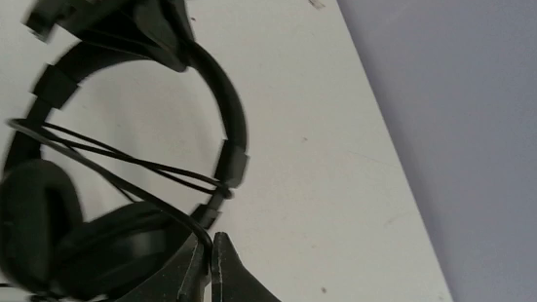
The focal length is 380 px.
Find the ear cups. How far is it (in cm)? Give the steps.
Position in the image: (36, 224)
Endpoints: (3, 274), (58, 166)
Size in pixels = √((58 - 3)² + (274 - 166)²) = 121 px
True size ≈ 8.0 cm
Distance from the camera = focal length · true size / size in pixels = 380 · 8.0 / 121 = 25.1 cm
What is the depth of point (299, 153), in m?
0.53
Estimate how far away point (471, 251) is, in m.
0.53
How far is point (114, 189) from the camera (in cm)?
41.4
